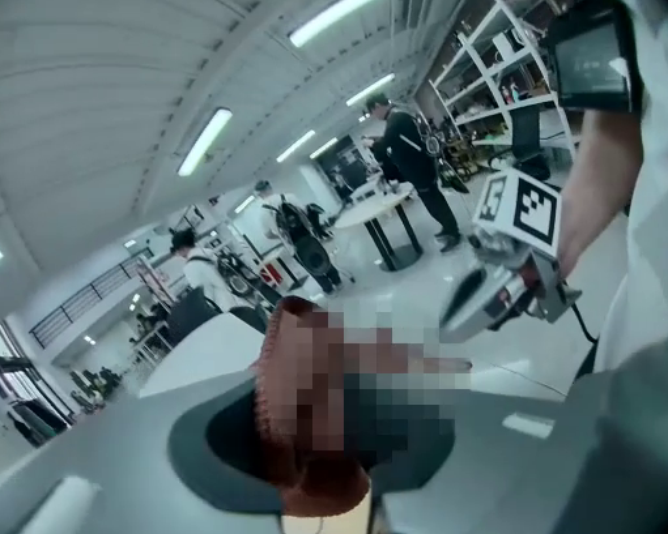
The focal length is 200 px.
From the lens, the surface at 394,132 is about 1.59m away.
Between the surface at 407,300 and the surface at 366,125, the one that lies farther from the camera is the surface at 366,125.
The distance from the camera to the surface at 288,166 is 4.38m.
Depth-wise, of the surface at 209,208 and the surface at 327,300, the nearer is the surface at 327,300.
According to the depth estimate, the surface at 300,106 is 3.22m from the camera.
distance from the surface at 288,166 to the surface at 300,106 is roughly 1.46m
